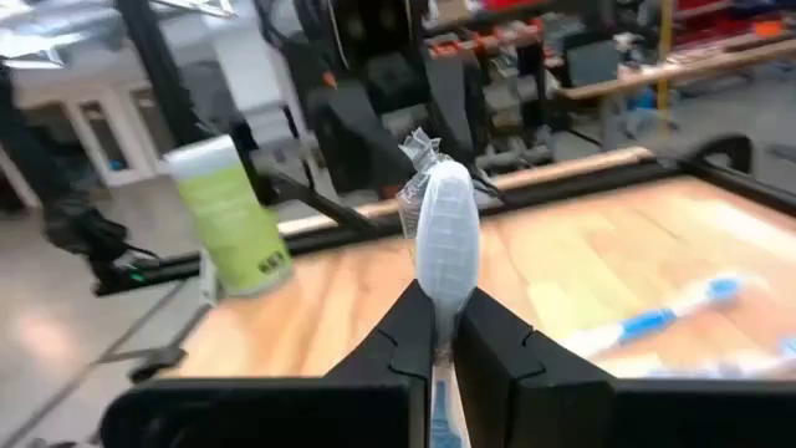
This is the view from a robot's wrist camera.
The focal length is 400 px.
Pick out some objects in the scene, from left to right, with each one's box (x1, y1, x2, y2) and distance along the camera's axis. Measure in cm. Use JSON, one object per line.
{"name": "green and white canister", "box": [165, 136, 292, 295], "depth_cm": 53.6}
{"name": "wooden workbench", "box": [167, 148, 796, 377], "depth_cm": 44.5}
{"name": "wooden workbench", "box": [558, 40, 796, 151], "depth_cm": 196.6}
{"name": "blue and white toothbrush", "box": [560, 273, 765, 358], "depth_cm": 35.5}
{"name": "blue and white toothbrush", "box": [644, 336, 796, 380], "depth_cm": 28.0}

